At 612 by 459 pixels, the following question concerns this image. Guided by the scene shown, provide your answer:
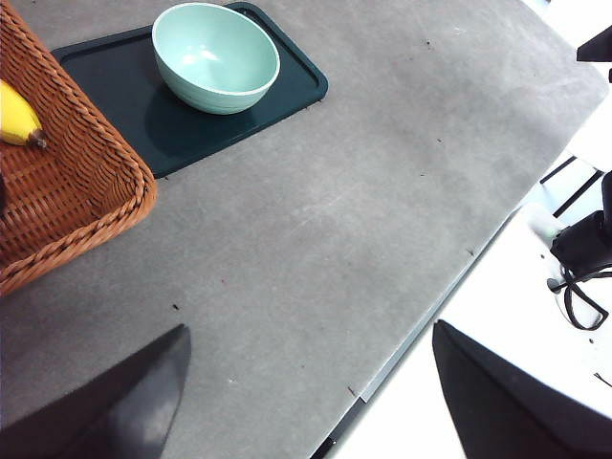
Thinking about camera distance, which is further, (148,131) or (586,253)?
(586,253)

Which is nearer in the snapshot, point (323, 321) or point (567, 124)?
point (323, 321)

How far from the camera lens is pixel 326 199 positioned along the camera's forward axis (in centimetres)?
45.3

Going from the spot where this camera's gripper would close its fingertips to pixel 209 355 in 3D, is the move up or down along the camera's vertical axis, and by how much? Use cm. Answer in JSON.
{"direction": "down", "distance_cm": 6.8}

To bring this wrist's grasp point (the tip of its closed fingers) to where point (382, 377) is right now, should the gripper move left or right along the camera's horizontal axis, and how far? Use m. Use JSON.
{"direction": "right", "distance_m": 0.060}

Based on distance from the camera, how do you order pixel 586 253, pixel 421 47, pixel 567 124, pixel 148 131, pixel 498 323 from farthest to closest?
pixel 567 124
pixel 421 47
pixel 586 253
pixel 498 323
pixel 148 131

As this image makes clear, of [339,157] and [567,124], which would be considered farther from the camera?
[567,124]

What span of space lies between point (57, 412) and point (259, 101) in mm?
441

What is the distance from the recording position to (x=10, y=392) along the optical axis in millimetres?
282

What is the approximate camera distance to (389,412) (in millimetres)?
370

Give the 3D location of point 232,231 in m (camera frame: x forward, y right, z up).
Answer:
(0.396, -0.073, -0.002)

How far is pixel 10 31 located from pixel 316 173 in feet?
0.95

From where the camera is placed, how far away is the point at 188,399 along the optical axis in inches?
12.52

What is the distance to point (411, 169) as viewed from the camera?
20.54 inches

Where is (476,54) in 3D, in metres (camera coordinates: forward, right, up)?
(0.707, 0.264, 0.285)

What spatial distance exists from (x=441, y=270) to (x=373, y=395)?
157 millimetres

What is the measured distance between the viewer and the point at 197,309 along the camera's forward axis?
0.35m

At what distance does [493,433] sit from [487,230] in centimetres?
46.1

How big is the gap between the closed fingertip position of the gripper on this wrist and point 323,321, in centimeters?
26.7

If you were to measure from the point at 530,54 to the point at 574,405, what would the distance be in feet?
2.77

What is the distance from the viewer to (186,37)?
1.477 feet

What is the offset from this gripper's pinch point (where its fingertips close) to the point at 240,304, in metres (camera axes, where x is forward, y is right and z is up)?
(0.243, -0.062, -0.033)

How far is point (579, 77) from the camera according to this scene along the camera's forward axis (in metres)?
0.80

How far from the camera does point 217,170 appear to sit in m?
0.42

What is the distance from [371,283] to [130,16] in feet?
1.28

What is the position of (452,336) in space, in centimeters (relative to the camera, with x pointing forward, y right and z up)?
(10.8, 3.5, -2.6)

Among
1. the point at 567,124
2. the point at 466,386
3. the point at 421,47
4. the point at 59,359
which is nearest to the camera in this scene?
the point at 466,386
